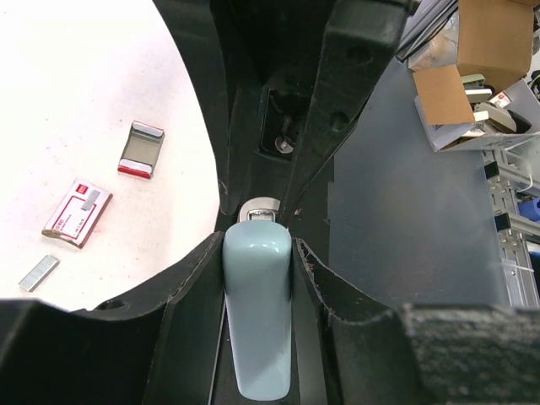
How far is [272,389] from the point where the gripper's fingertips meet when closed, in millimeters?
79

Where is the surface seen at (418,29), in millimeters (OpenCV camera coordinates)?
(303, -356, 664)

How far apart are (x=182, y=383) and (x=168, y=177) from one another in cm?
35.9

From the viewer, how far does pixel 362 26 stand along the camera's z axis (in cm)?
9.6

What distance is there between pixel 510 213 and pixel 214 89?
0.705 meters

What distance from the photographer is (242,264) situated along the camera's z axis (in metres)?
0.127

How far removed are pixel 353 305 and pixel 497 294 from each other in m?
0.639

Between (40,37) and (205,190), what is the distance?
0.935 ft

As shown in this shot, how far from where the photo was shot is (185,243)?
15.50 inches

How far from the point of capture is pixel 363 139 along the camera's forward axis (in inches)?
22.74

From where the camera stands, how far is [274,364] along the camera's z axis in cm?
15.7

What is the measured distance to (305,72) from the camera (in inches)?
6.11

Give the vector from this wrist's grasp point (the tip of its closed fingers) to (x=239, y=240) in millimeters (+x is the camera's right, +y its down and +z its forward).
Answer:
(-6, -4, -22)

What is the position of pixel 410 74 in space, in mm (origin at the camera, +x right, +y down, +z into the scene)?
(307, -284, 710)

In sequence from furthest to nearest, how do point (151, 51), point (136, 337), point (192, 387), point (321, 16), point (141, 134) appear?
point (151, 51), point (141, 134), point (321, 16), point (192, 387), point (136, 337)

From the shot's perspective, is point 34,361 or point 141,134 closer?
point 34,361

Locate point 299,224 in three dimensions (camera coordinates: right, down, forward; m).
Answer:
(0.044, 0.025, 0.463)

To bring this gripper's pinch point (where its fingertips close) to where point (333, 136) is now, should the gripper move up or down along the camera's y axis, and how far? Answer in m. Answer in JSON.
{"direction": "up", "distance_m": 0.046}

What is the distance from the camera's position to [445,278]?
1.757 feet

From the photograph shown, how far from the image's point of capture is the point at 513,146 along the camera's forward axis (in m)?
0.686

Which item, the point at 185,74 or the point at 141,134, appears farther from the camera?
the point at 185,74

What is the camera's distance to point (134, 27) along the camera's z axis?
47.8 cm

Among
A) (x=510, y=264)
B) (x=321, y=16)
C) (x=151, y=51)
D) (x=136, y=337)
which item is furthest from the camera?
(x=510, y=264)

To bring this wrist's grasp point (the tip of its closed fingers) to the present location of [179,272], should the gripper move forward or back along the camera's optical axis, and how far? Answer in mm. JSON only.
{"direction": "back", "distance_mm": 52}

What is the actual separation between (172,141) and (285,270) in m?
0.350

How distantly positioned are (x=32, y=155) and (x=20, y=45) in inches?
6.06

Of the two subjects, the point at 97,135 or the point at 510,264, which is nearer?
the point at 97,135
